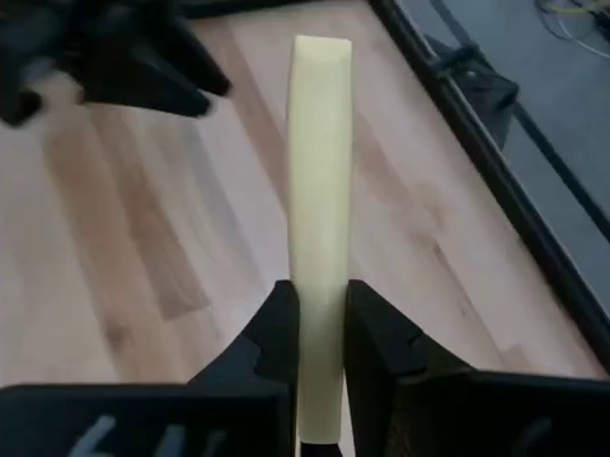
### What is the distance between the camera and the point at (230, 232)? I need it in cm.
35.0 cm.

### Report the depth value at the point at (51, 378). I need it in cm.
27.1 cm.

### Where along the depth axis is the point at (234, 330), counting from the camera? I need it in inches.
12.6 in.

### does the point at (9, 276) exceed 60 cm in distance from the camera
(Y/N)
N.

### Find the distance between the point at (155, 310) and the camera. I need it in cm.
30.9 cm.

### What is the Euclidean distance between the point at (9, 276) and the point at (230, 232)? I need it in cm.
17.0 cm.

